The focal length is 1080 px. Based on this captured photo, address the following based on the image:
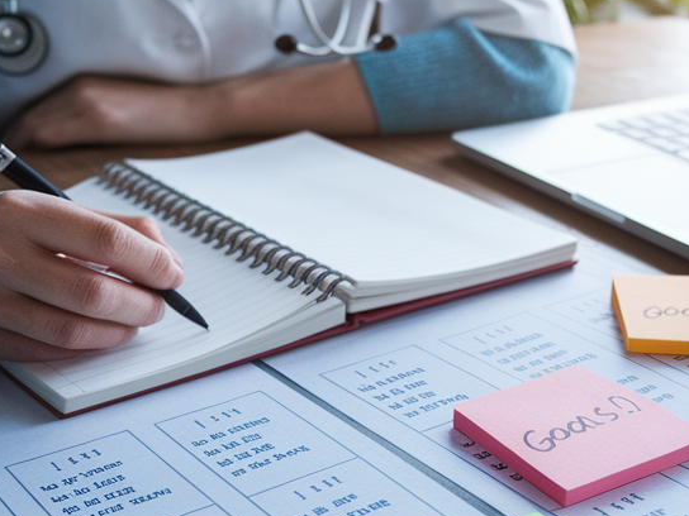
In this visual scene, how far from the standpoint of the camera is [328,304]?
2.20 feet

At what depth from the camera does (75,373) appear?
2.02ft

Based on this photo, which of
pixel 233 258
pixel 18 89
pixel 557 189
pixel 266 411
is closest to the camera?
pixel 266 411

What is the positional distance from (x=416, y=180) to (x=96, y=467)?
43cm

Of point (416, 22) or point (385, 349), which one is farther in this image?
point (416, 22)

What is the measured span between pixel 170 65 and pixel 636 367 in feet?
2.07

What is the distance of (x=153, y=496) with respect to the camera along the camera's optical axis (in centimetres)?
52

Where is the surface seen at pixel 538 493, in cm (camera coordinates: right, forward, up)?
(9, 52, -12)

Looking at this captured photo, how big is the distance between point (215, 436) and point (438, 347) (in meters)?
0.17

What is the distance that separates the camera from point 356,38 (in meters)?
1.29

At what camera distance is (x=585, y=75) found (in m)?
1.28

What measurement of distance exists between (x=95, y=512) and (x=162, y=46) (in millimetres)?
678

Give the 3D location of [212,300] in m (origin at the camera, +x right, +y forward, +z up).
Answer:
(-0.08, 0.69, -0.03)

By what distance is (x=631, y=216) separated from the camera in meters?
0.82

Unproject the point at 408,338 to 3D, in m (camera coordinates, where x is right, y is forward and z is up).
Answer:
(0.04, 0.68, -0.05)

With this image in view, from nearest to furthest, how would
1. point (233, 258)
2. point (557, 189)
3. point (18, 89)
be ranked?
point (233, 258) < point (557, 189) < point (18, 89)

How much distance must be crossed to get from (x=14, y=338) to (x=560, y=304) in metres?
0.35

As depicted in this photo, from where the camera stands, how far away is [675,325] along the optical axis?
67 cm

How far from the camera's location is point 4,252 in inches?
24.3

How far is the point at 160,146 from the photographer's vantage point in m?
1.05

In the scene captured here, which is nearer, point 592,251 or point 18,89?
point 592,251

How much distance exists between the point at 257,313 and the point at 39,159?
0.40 metres

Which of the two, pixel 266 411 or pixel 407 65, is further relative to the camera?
pixel 407 65
